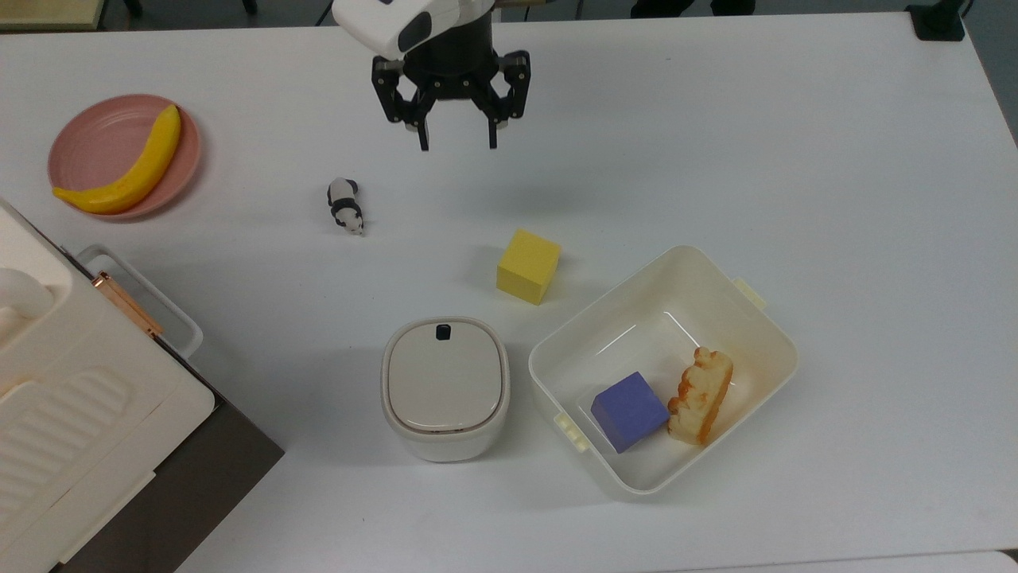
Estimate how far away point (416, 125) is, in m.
0.678
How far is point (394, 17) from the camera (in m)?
0.498
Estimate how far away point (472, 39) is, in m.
0.562
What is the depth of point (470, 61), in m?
0.578
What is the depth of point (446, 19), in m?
0.521
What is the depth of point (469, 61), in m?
0.578
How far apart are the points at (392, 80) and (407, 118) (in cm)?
4.8
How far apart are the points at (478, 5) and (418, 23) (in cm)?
5.2
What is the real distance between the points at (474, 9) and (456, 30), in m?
0.026
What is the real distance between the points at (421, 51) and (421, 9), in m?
0.067
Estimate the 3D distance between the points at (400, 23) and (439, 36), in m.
0.058
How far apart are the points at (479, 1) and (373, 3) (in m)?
0.078
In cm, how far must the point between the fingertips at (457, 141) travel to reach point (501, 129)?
5.0
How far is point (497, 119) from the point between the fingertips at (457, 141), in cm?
6.0
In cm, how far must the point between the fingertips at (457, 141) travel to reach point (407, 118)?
6.1
